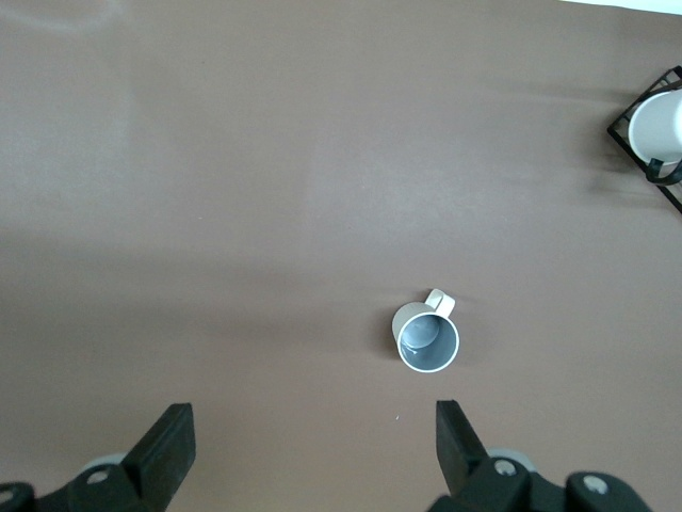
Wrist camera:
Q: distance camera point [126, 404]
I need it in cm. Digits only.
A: 65.5
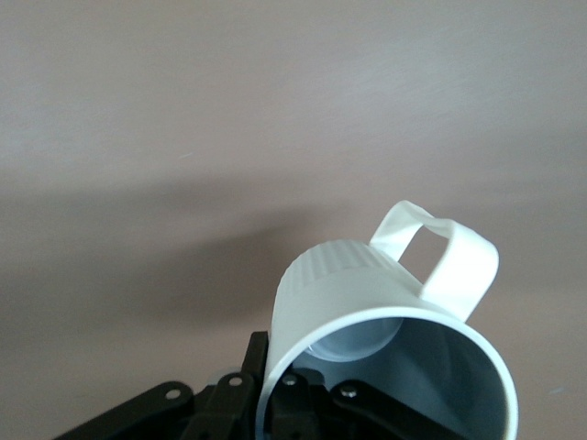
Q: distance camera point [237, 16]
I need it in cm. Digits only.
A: 28.1
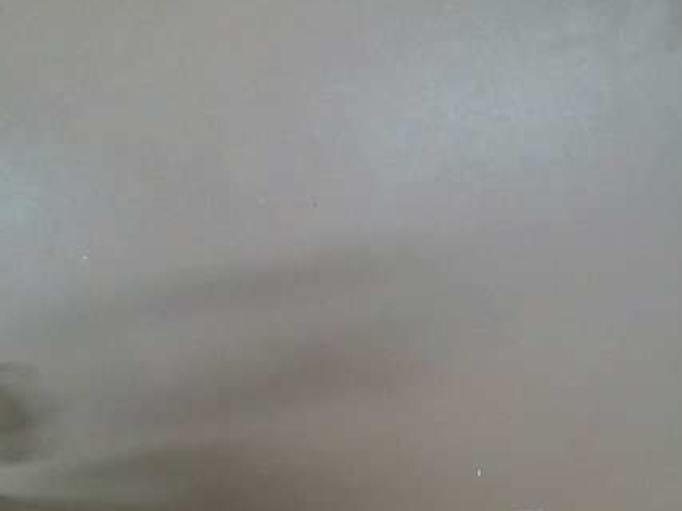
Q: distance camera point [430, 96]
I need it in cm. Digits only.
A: 55.7
